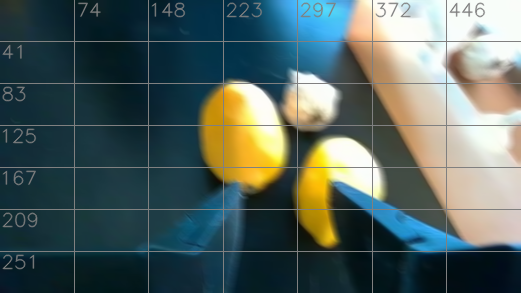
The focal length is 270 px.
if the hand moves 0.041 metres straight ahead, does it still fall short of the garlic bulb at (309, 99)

Yes.

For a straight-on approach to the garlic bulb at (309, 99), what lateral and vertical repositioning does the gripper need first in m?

Right: 0.021 metres; up: 0.022 metres.

